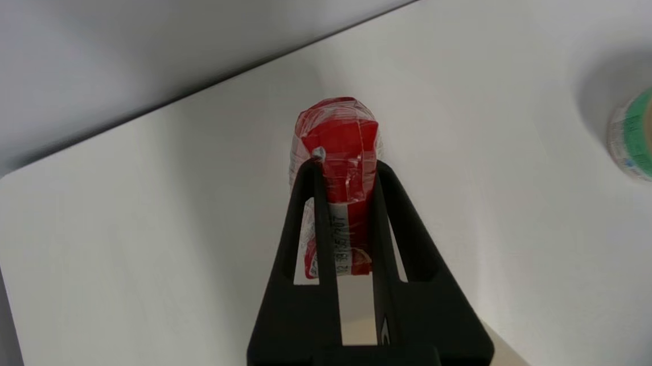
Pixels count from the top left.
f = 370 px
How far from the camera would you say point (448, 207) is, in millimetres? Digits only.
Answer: 240
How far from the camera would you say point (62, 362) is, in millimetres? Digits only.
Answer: 271
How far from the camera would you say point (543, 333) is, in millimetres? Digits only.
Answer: 227
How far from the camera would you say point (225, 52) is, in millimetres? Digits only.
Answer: 245
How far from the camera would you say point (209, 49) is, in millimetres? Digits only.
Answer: 237
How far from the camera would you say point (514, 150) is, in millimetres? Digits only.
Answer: 237
